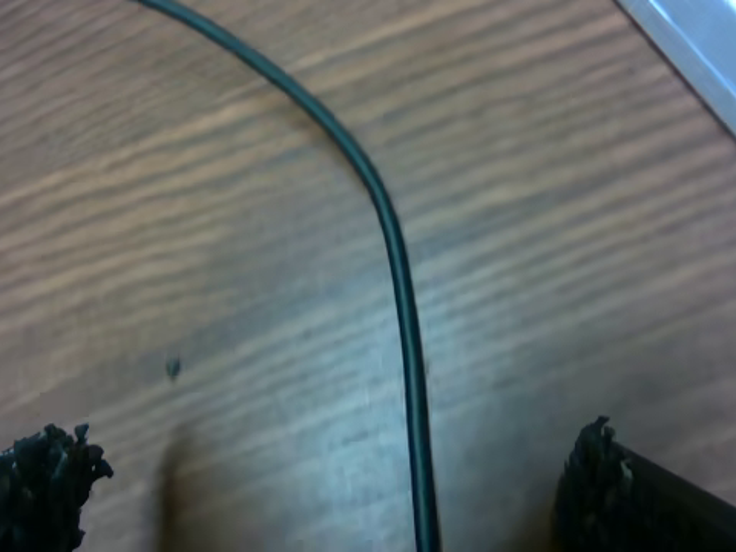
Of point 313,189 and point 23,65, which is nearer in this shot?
point 313,189

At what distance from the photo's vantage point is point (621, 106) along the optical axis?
0.14 m

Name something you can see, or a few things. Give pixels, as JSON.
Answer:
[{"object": "cable", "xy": [408, 315]}]

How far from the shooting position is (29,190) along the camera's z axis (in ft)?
0.52

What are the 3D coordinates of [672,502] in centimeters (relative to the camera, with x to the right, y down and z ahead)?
(4.2, 3.1, 7.1)

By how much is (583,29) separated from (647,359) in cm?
9.5

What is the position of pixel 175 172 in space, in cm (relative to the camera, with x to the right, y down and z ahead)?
(-6.1, -3.3, 15.2)

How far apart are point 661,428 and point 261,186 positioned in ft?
0.38

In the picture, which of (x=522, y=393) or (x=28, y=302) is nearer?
(x=522, y=393)

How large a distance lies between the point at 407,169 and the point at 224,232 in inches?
2.16

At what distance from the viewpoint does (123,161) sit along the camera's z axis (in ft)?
0.51

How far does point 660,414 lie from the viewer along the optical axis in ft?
0.36

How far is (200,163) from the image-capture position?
0.496 ft

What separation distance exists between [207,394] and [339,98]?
0.09m

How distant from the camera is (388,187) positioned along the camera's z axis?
0.14m

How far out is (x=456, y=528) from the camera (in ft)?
0.35

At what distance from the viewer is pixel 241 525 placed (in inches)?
4.44

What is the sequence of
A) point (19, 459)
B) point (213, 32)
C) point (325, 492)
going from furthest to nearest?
point (213, 32) > point (325, 492) > point (19, 459)
